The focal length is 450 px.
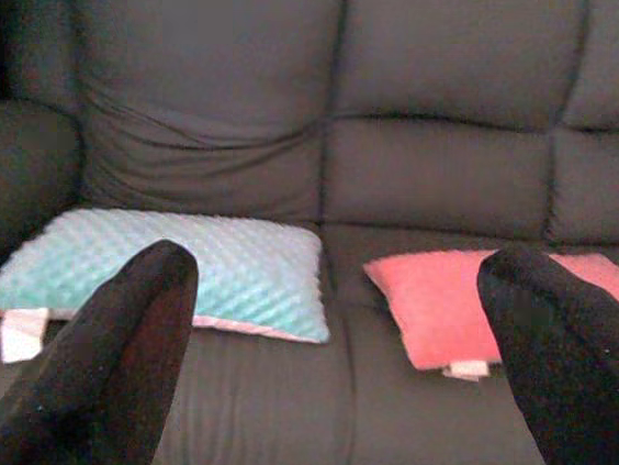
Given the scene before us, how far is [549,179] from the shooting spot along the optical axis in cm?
98.0

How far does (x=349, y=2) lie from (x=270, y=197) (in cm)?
41.9

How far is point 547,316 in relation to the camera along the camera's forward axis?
77mm

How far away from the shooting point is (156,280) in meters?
0.08

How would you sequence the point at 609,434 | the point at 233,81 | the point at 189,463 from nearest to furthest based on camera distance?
the point at 609,434 < the point at 189,463 < the point at 233,81

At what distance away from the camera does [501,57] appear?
911mm

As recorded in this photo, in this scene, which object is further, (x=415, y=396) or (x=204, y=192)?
(x=204, y=192)

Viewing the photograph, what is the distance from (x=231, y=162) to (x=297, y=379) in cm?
49.7

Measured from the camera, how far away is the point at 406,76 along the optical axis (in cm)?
91.5

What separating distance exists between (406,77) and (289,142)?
0.28m

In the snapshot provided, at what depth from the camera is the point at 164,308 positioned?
3.09 inches

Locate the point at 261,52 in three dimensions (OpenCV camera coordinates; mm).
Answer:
(-93, -350, 858)

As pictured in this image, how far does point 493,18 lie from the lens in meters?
0.90

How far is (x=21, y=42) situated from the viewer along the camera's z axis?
0.89m

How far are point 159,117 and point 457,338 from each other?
0.68 metres

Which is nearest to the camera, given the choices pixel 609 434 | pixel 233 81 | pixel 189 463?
pixel 609 434

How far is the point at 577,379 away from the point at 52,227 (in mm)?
711

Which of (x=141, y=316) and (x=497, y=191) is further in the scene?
(x=497, y=191)

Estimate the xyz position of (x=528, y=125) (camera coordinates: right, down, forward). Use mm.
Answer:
(480, -234, 976)

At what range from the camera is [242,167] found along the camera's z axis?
0.91 meters

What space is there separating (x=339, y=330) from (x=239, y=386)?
168 mm

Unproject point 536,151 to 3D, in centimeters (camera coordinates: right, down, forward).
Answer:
(49.8, -17.9, 97.7)

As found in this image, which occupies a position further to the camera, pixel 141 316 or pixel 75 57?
pixel 75 57
